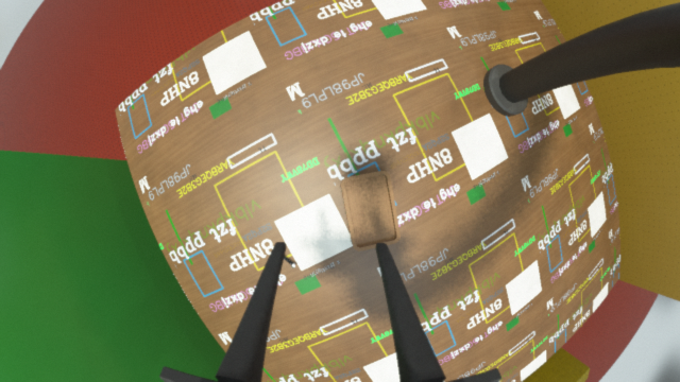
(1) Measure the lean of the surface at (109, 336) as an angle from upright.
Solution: 0°
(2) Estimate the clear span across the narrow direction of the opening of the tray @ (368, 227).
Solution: 6 cm
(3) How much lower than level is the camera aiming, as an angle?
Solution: 87°
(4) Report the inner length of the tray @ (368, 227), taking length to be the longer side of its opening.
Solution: 9 cm
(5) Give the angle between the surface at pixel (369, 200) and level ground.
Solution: 0°
